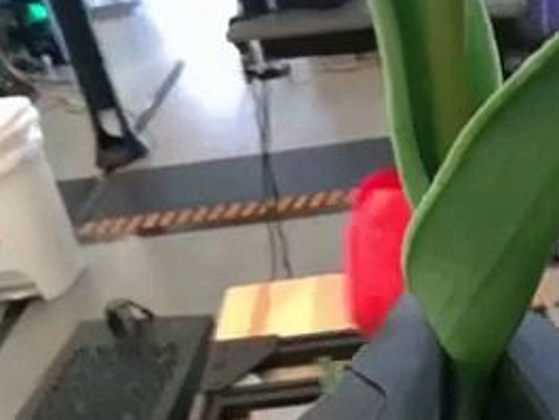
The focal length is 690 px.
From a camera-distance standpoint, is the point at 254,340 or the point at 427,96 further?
the point at 254,340

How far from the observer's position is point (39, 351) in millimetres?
2177

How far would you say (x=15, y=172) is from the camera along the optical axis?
85.75 inches

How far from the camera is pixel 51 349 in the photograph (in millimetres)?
2164

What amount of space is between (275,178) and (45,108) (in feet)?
5.891

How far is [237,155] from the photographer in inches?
119.65

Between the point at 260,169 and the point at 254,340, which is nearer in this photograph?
the point at 254,340

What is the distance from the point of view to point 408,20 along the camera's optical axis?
87 millimetres

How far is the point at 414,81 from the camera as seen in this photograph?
8.9 cm

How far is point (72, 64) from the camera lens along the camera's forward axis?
3073mm

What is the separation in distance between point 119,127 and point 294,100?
2.724 feet

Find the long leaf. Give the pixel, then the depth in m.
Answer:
(557,138), 0.070 m

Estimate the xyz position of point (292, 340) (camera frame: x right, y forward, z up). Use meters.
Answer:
(0.013, 0.601, -0.114)

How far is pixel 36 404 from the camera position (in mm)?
1081

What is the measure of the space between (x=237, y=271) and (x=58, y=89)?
2394mm

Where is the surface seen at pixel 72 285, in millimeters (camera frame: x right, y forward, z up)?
(-676, 2429, -254)

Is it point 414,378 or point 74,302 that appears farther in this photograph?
point 74,302

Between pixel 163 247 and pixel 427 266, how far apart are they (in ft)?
8.110
